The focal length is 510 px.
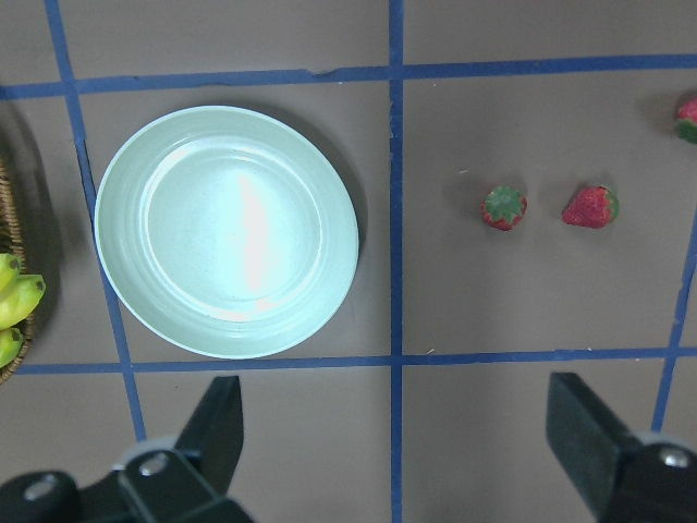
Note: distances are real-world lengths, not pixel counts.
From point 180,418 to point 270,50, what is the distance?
332 millimetres

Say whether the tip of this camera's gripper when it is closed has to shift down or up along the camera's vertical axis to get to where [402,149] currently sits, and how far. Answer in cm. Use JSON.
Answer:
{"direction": "up", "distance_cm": 12.2}

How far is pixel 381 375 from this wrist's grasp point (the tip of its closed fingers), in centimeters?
30.0

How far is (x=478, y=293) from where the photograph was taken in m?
0.425

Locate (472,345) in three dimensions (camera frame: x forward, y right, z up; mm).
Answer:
(441, 100, -74)

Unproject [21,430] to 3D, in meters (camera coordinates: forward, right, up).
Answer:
(0.478, -0.317, -0.161)

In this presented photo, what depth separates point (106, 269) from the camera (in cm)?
39.1

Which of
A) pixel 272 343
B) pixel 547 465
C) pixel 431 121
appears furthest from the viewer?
pixel 547 465

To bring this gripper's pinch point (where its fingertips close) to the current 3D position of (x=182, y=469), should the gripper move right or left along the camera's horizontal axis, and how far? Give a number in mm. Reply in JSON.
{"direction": "left", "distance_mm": 45}

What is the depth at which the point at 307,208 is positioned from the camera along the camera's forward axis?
1.286 feet

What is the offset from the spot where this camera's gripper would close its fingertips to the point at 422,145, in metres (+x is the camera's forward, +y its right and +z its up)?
(0.224, 0.037, 0.125)

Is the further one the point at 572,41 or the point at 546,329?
the point at 546,329

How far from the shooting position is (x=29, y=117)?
379 mm

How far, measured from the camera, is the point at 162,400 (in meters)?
0.464

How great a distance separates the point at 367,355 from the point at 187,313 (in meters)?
0.156

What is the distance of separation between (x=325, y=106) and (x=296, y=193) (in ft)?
0.222

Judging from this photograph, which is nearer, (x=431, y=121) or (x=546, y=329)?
(x=431, y=121)

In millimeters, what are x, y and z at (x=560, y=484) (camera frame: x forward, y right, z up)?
(493, 197, -217)

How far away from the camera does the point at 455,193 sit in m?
0.396

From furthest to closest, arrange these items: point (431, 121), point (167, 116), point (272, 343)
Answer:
1. point (272, 343)
2. point (431, 121)
3. point (167, 116)

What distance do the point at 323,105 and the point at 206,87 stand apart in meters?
0.086

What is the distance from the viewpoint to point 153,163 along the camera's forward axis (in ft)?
1.237

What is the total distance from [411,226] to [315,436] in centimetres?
22.0

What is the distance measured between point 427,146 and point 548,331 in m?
0.191

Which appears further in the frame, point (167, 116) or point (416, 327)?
point (416, 327)

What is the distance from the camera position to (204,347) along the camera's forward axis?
418mm

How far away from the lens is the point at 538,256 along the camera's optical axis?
1.356ft
